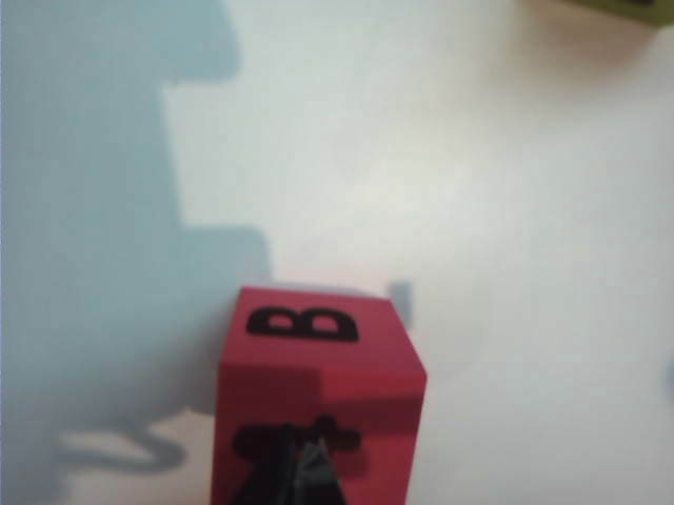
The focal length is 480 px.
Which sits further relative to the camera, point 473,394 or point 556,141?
point 473,394

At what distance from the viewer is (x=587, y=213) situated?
16.3 cm

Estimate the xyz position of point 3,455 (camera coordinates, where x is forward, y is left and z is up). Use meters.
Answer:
(0.166, 0.120, -0.071)

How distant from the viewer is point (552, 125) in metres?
0.15

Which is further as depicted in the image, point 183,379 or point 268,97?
point 183,379

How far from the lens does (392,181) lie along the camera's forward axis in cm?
15.3

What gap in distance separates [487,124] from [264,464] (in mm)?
118

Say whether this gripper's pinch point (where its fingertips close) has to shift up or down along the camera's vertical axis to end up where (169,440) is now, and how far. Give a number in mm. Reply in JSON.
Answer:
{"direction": "down", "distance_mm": 29}

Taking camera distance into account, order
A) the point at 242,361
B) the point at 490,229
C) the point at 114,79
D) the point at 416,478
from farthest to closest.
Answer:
the point at 416,478
the point at 490,229
the point at 114,79
the point at 242,361

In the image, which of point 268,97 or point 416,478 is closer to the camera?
point 268,97

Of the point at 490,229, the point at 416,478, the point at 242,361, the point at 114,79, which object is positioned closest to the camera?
the point at 242,361

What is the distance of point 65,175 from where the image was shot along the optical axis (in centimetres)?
14.3

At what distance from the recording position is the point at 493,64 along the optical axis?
0.479 ft

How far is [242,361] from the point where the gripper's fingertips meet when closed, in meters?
0.03

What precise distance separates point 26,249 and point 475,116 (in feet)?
0.47

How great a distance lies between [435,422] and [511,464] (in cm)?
3.8

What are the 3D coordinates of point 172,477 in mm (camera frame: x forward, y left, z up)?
(175, 63, -82)

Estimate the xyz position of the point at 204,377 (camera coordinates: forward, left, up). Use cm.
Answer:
(16.6, 4.9, -4.3)

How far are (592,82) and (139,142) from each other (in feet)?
0.46

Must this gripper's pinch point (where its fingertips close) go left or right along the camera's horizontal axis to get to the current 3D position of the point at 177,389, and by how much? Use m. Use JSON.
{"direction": "left", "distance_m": 0.049}

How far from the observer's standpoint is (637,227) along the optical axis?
166mm

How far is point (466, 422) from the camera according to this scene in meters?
0.18

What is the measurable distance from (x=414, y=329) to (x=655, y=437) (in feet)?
0.37

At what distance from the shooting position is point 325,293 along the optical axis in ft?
0.53

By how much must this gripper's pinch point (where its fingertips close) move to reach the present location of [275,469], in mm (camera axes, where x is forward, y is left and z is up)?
(-14, 3, 1)

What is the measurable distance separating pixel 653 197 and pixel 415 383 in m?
0.11

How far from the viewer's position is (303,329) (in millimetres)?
135
